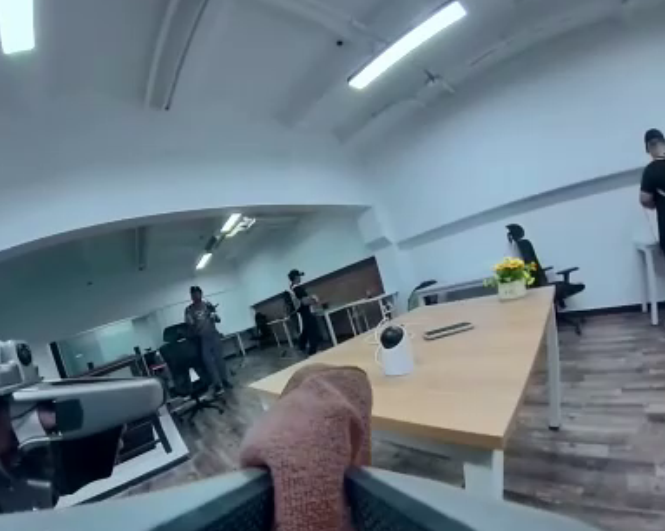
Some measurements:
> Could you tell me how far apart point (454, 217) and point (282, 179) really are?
2.20 metres.
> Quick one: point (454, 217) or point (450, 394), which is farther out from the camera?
Point (454, 217).
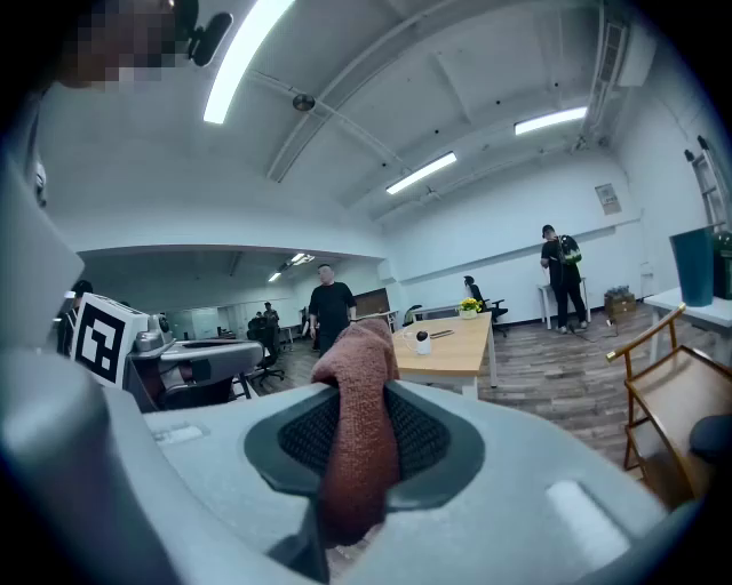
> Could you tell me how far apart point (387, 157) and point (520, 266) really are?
3.13 metres.
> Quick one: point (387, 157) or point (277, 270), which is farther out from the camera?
Point (277, 270).
